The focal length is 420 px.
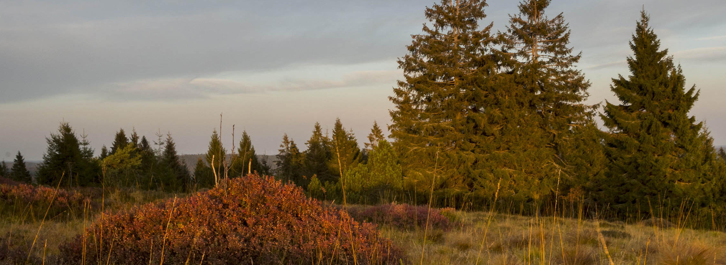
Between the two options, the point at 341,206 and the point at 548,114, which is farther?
the point at 548,114

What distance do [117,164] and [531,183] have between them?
3241 cm

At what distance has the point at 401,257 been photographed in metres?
4.04

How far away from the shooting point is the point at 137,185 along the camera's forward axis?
9.14m

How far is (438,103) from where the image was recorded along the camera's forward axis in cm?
2363

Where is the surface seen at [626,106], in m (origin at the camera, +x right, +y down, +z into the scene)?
(13.55, -1.36, 21.63)

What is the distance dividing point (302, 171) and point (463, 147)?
2898 cm

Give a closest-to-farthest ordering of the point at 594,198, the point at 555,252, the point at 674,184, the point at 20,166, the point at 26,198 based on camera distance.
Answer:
1. the point at 555,252
2. the point at 26,198
3. the point at 674,184
4. the point at 594,198
5. the point at 20,166

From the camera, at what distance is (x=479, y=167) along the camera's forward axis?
22.3 m

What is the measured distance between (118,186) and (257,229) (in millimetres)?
9837

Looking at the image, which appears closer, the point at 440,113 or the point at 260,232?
the point at 260,232

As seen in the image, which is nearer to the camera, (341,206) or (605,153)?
(341,206)

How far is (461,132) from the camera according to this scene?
76.2 ft

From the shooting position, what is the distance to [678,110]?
20.0 meters

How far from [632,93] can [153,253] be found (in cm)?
2343

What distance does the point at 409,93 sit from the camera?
2591 centimetres

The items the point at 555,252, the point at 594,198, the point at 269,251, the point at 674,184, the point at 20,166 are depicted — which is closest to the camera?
the point at 269,251

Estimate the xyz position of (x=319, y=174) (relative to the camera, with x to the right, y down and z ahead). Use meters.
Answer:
(-5.03, 4.78, 47.56)

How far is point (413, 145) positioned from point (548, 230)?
16676mm

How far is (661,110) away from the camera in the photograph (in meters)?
20.2

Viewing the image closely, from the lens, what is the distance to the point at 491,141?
22266mm

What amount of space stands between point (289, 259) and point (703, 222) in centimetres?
1778

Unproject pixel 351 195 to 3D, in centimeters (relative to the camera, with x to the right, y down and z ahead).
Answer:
(-58, 311, 2046)
